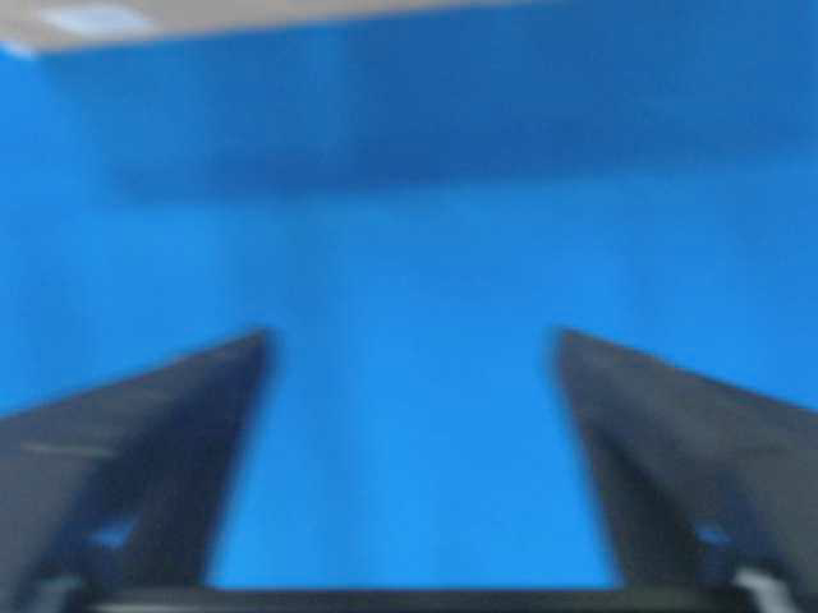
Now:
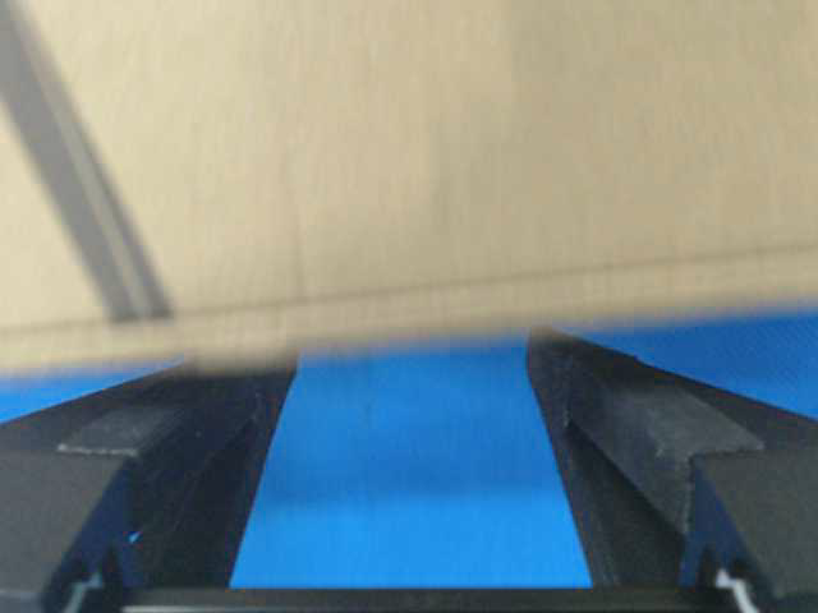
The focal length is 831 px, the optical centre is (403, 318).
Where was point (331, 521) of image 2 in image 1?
[357, 208]
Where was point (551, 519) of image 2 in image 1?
[520, 205]
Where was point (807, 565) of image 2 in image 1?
out of view
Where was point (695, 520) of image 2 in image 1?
on the gripper
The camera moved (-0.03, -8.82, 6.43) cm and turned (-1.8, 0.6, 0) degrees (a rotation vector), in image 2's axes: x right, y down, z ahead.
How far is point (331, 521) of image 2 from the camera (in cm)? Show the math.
Match in image 1: (357, 208)
Lens distortion: small
With the camera's turn undone = (357, 208) rotated by (1.8, -0.6, 0) degrees = (348, 181)
Parallax in y = 181 - 521 = -340 px
Pixels from centre = 181 - 318 = -137 px
Depth = (focal length * move down - pixels from centre * move ahead) / parallax = (831 * (-8.82) - (-137) * 6.43) / (-340) = (-7329.42 - (-880.91)) / (-340) = -6448.51 / (-340) = 19.0 cm
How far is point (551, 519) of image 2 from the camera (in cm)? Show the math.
Match in image 1: (520, 205)
Lens distortion: small
With the camera's turn undone = (520, 205) rotated by (1.8, -0.6, 0) degrees = (512, 178)
Parallax in y = 178 - 519 = -341 px
Pixels from centre = 178 - 318 = -140 px
Depth = (focal length * move down - pixels from centre * move ahead) / parallax = (831 * (-8.82) - (-140) * 6.43) / (-341) = (-7329.42 - (-900.2)) / (-341) = -6429.22 / (-341) = 18.9 cm
